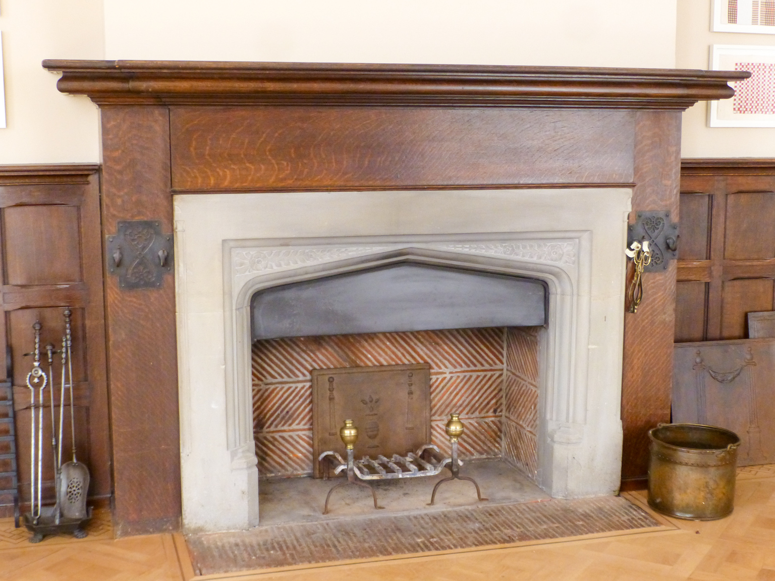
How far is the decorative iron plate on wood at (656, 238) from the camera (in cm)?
391.6
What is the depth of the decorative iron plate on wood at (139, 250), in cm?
340.0
